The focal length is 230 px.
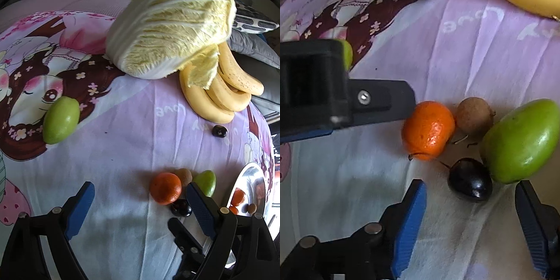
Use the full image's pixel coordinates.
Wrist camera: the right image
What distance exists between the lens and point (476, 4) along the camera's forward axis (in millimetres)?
177

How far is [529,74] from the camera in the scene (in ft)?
0.464

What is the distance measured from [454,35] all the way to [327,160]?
0.498 ft

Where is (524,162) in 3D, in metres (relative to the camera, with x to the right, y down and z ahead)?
(0.052, 0.012, 0.107)

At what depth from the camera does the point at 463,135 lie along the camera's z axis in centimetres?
14.5

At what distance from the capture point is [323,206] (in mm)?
178

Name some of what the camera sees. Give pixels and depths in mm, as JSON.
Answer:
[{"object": "green fruit", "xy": [522, 141], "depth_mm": 107}, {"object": "brown longan", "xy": [474, 114], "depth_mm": 132}, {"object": "dark cherry", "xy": [470, 184], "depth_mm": 121}]

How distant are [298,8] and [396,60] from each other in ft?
1.015

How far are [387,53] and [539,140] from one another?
155mm

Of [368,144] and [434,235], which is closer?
[434,235]

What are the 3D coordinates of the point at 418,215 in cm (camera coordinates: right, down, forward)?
(-0.2, 3.7, 10.9)

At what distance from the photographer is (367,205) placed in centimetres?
16.1

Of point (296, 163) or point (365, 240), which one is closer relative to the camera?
point (365, 240)

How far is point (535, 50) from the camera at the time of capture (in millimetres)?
145

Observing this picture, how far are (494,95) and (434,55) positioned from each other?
6.2 centimetres

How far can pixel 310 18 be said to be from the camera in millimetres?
291

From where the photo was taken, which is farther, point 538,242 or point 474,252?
point 474,252

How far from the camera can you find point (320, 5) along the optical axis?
0.970ft
